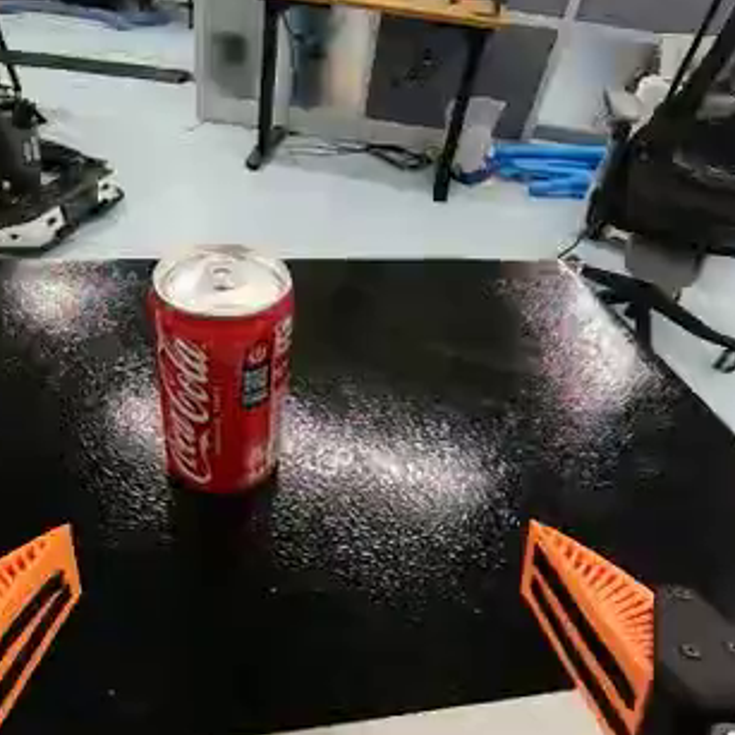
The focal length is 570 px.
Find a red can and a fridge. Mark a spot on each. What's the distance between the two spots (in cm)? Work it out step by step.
Red can: pixel (223, 393), depth ≈ 23.3 cm
Fridge: pixel (393, 635), depth ≈ 23.5 cm
Gap in the image plane ≈ 12.2 cm
Depth gap = 23.5 - 23.3 = 0.2 cm
Straight-line distance = √(gap in the image plane² + depth gap²) = √(12.2² + 0.2²) = 12.2 cm
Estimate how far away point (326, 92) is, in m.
2.829
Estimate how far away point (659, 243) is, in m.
1.704
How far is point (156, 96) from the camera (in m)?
3.322
